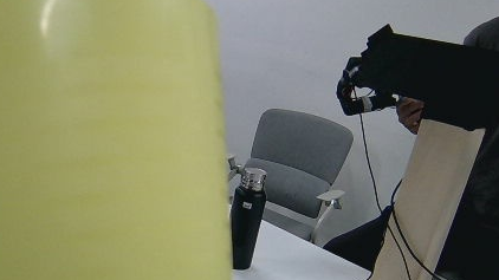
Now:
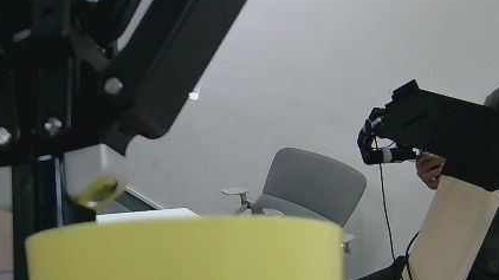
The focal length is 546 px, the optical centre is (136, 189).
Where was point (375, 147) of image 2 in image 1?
[354, 97]
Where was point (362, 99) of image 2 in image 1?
[343, 54]
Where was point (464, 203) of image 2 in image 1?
[445, 146]
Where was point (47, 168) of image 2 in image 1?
moved
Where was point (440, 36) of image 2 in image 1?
out of view
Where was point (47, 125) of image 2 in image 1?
moved
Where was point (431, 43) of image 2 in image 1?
out of view
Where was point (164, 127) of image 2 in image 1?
moved
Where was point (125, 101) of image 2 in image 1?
moved
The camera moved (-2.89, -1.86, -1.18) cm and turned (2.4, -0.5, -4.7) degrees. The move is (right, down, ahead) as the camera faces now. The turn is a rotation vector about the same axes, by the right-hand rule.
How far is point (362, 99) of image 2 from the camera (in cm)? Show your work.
In image 1: (343, 54)
Lens distortion: small
With the camera's turn undone = (343, 54) rotated by (-2.4, 0.5, 4.7) degrees = (356, 95)
Shift in x = 356 - 362 = -6 px, too small to triangulate
Depth by eye ≈ 252.9 cm
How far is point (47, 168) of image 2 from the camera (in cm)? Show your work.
In image 1: it moved, so can't triangulate
Depth by eye ≈ 16.5 cm
